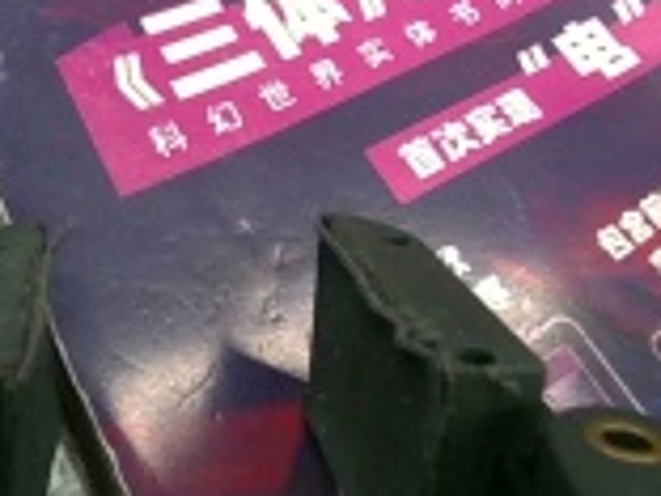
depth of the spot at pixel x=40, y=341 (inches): 3.0
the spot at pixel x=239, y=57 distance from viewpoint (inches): 5.5
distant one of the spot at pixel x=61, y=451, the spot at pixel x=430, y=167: spot at pixel x=430, y=167
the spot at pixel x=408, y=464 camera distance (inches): 3.0
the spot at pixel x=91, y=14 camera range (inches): 5.3
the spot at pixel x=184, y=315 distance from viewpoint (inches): 4.6
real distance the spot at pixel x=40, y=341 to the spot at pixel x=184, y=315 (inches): 1.7
